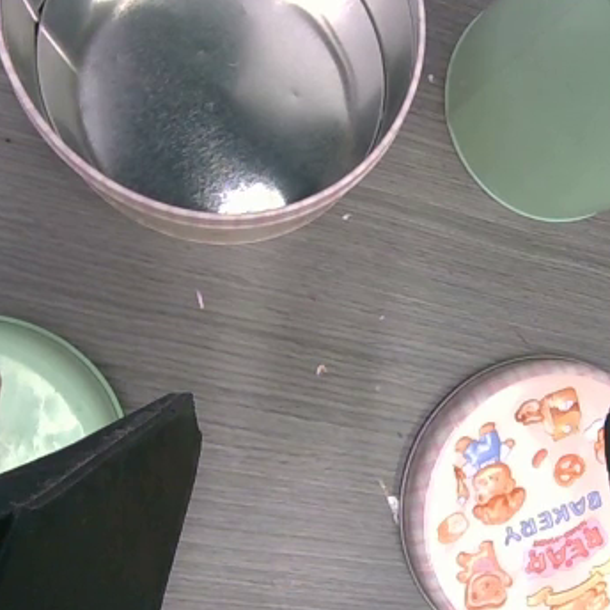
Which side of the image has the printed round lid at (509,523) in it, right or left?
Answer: Right
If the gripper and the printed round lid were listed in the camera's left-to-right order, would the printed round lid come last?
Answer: Yes
